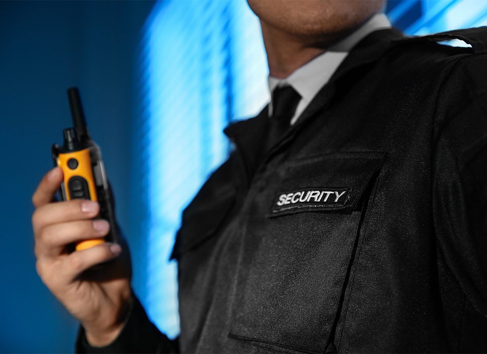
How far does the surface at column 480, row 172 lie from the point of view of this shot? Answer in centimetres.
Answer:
57 centimetres
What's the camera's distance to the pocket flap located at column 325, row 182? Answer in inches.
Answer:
27 inches
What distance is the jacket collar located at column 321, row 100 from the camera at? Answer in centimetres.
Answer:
75 centimetres
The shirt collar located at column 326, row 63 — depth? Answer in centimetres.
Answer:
81 centimetres
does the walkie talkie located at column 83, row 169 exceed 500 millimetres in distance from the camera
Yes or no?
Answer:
yes
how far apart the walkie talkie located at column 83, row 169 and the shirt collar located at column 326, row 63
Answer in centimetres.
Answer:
30 centimetres
